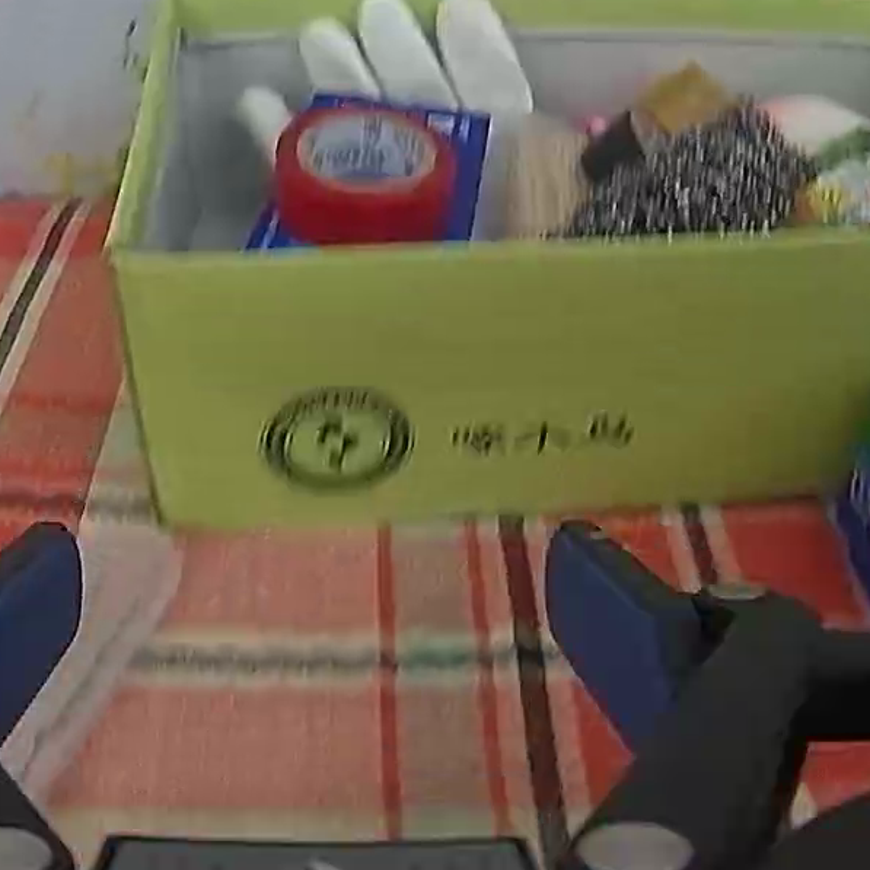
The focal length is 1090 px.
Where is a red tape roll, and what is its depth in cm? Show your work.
Location: (356, 175)
Edges: (274, 174), (455, 174)
Size in pixels = 455 - 274 = 181 px
Physical size: about 4.7 cm
Depth = focal length * physical size / size in pixels = 1090 * 4.7 / 181 = 28.3 cm
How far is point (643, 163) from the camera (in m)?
0.255
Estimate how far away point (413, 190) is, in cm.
27.0
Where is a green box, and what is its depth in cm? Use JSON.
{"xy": [404, 379], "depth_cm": 24.7}
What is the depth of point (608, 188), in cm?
25.1
